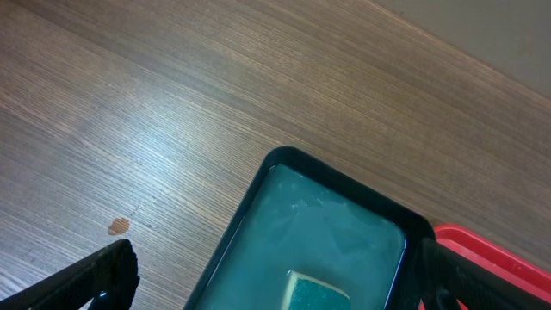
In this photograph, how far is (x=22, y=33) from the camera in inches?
12.30

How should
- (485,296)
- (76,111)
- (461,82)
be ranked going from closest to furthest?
(485,296), (76,111), (461,82)

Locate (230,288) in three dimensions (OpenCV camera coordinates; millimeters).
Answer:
(-44, 127, 265)

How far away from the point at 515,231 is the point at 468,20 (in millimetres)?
308

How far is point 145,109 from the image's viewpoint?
30.8cm

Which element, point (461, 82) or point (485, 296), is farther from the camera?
point (461, 82)

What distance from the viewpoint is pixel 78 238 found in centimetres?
26.1

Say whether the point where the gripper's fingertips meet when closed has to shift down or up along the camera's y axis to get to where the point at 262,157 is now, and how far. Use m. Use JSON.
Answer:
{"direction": "up", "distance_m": 0.032}

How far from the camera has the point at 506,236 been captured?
327 mm

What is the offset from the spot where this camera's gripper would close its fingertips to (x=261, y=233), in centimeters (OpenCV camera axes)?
(-1.4, 4.6, 18.9)

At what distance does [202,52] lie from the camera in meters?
0.341

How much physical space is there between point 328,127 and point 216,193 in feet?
0.496

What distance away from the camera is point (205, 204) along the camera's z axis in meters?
0.288

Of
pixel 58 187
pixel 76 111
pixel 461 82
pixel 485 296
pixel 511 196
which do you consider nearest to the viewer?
pixel 485 296

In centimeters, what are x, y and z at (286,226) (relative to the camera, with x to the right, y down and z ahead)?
(1.1, 7.4, 29.0)

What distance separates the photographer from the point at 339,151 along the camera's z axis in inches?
12.93

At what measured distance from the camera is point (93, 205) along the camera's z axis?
27.2 centimetres

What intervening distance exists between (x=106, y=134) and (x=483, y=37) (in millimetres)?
526

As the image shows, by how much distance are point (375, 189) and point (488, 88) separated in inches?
9.32

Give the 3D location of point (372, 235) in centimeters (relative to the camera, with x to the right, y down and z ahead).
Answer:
(10.4, 8.6, 30.0)

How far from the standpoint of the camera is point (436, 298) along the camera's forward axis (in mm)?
83

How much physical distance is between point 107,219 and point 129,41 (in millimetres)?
206

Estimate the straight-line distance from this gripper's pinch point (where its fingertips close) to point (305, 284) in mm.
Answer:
183

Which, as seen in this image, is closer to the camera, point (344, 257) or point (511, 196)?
point (344, 257)

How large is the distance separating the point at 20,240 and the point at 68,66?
186 millimetres

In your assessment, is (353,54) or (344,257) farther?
(353,54)

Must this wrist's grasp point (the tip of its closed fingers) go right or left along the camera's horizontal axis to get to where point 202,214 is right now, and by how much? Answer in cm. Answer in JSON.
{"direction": "left", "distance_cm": 7.4}
